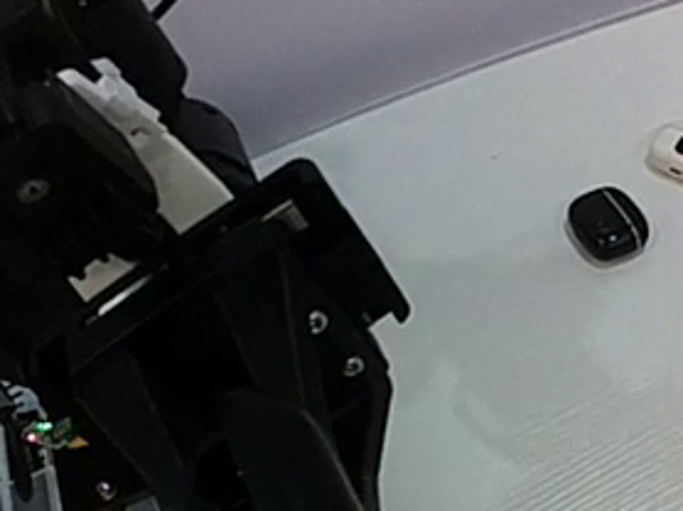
deeper object, the spot at pixel <566, 335> vs the spot at pixel <377, 23>: the spot at pixel <377, 23>
farther from viewpoint the spot at pixel <406, 249> vs the spot at pixel <642, 30>: the spot at pixel <642, 30>
the spot at pixel <426, 141> z-depth: 63.7cm
depth at the spot at pixel <411, 62>: 73.8cm
